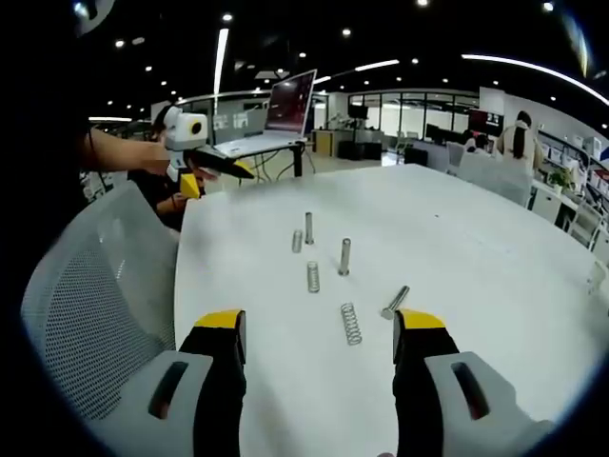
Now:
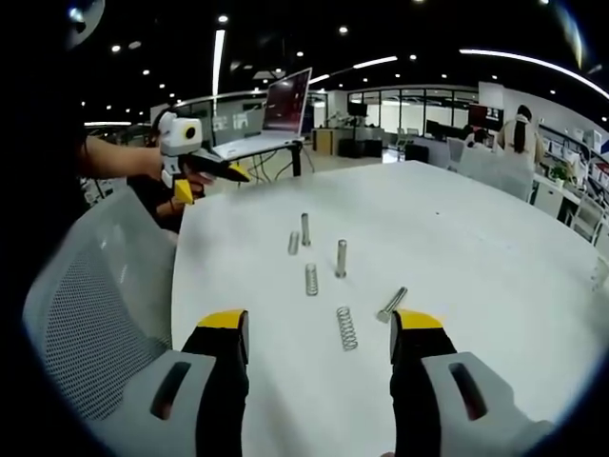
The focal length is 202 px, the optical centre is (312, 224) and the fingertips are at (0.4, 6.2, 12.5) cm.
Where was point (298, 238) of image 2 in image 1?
[301, 236]
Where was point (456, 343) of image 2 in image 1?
[457, 343]
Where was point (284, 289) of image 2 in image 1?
[288, 286]
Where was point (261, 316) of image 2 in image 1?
[260, 315]
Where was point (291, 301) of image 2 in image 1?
[293, 298]
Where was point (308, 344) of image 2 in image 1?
[313, 339]
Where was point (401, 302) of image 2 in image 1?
[404, 301]
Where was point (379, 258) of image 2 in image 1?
[380, 258]
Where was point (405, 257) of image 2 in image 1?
[406, 258]
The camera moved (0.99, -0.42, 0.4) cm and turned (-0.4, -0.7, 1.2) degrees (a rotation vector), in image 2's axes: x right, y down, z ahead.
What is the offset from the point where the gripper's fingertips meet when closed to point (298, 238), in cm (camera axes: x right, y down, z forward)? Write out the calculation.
Match in image 1: (301, 236)
Lens distortion: small
With the camera's turn undone = (301, 236) rotated by (0.4, 0.7, -1.2) degrees = (304, 235)
Shift in x = 304 - 298 = 6 px, too small to triangulate
Depth by eye ~ 37.1 cm
Right of the camera = (x - centre x) * depth / focal length = (298 - 312) * 37.1 / 202 = -2.6 cm
Down from the camera = (y - centre y) * depth / focal length = (238 - 224) * 37.1 / 202 = 2.6 cm
From the fingertips = (right, down, depth) - fingertips = (-2.6, 2.6, 37.1) - (0.4, 6.2, 12.5) = (-3.0, -3.6, 24.6) cm
If I closed now, would that point be between the fingertips? no
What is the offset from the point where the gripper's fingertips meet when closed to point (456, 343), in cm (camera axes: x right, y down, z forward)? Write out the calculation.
Match in image 1: (457, 343)
Lens distortion: too large to triangulate
Depth by eye ~ 16.0 cm
Right of the camera ~ 16.8 cm
Down from the camera ~ 13.9 cm
From the fingertips = (right, down, depth) - fingertips = (16.8, 13.9, 16.0) - (0.4, 6.2, 12.5) = (16.4, 7.7, 3.5) cm
If I closed now, would that point be between the fingertips? no
